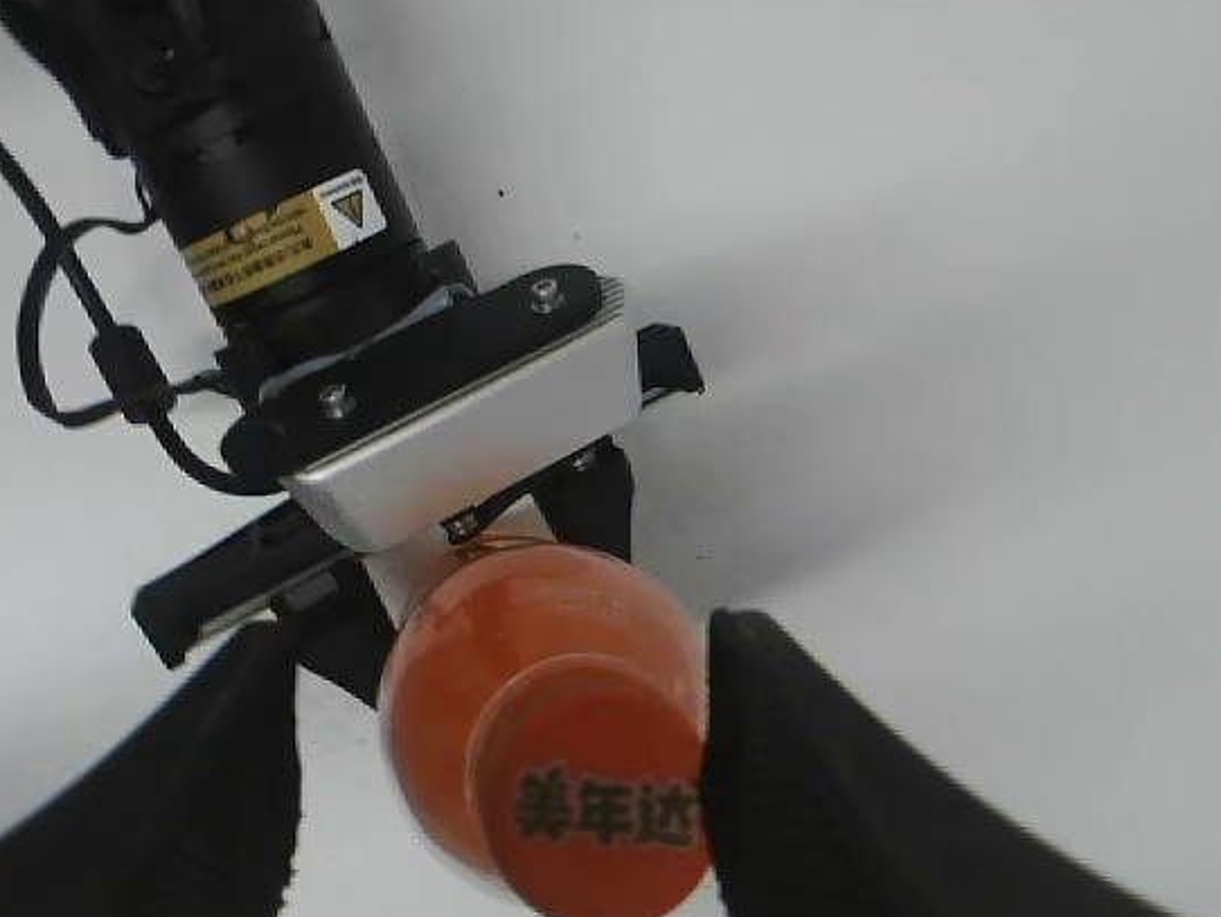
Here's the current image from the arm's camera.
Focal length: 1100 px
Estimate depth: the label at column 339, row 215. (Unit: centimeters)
25.1 centimeters

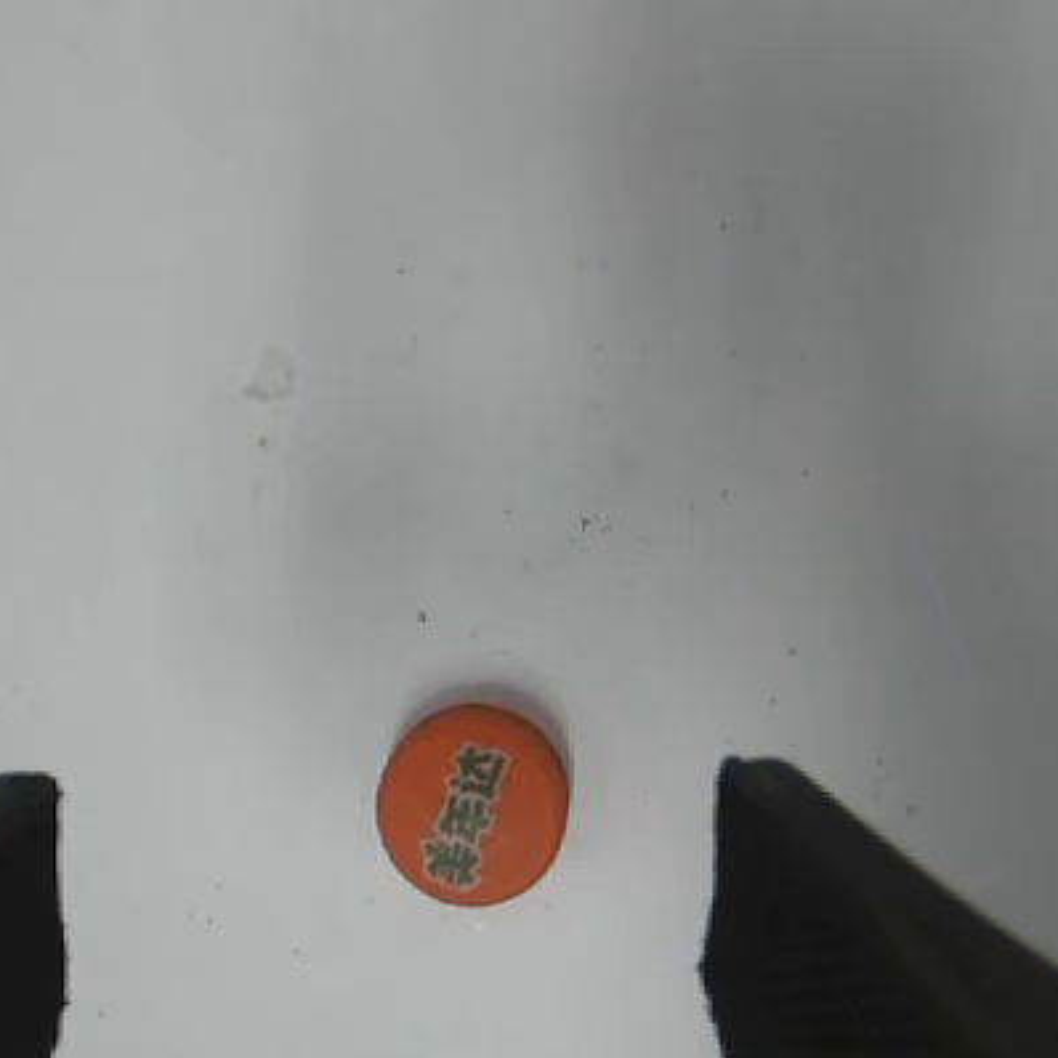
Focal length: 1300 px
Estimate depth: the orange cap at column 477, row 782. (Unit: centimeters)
19.7 centimeters

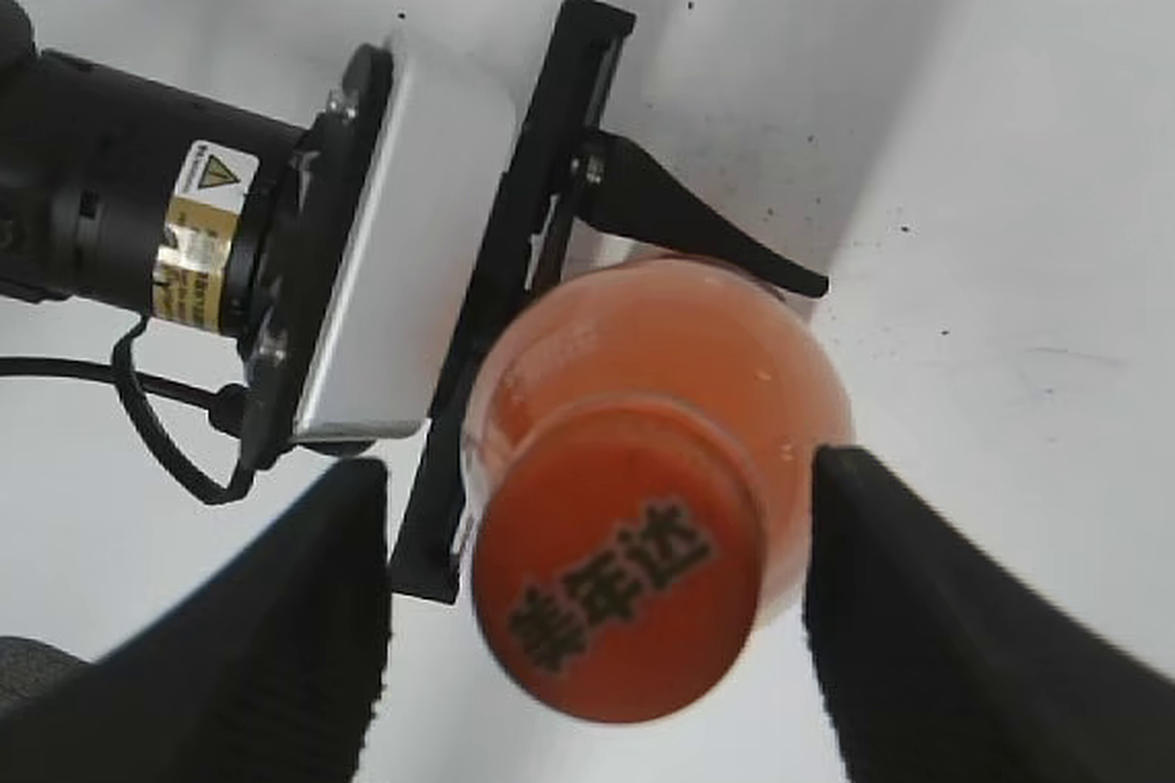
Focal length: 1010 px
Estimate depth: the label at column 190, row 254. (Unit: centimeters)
22.4 centimeters

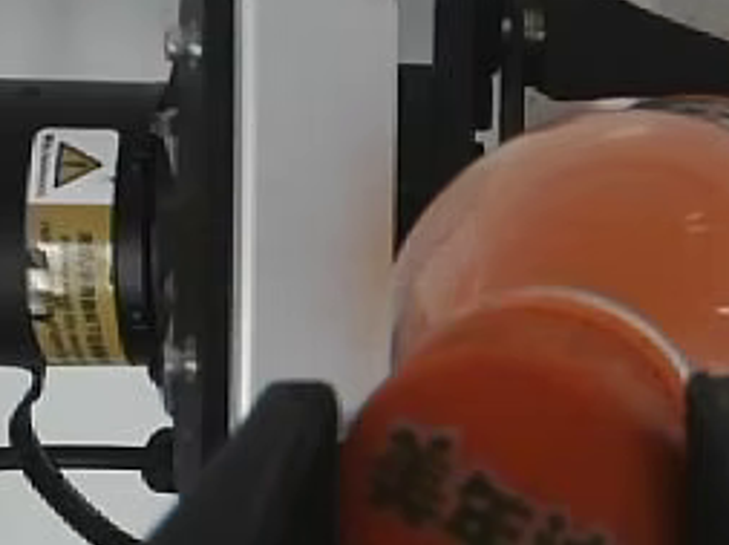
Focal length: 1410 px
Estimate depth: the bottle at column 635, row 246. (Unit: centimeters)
15.2 centimeters

